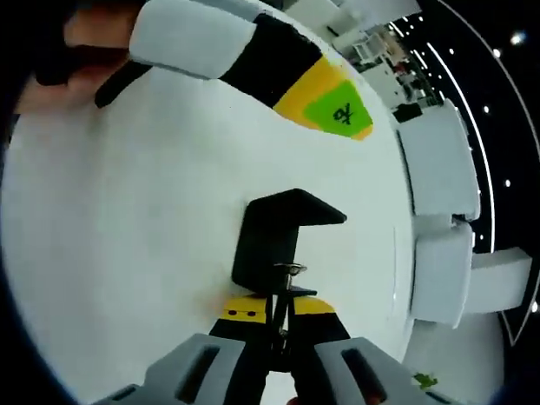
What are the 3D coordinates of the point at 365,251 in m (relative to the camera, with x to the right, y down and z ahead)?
(0.136, 0.071, 0.233)

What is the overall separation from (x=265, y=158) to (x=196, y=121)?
0.062 metres

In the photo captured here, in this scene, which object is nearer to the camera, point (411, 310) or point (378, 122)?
point (378, 122)

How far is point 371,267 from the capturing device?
0.244m

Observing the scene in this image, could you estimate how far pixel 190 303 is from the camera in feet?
0.305

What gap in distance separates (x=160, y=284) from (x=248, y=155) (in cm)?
10.8

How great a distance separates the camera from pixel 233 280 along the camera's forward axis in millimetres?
113

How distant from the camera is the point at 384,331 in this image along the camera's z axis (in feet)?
0.958

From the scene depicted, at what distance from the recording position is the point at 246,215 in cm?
12.7

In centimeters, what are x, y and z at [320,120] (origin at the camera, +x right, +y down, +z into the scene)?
(1.9, -3.1, 6.3)

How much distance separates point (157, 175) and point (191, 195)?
25 mm

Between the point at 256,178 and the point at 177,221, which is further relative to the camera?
the point at 256,178

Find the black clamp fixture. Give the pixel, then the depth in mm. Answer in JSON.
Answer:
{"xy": [273, 235], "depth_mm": 128}

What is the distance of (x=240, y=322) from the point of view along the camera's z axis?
0.070m

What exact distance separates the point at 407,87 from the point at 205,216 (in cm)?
430.8

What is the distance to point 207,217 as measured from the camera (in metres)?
0.110

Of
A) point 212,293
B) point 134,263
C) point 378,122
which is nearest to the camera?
point 134,263

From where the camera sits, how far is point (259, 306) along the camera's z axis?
85mm
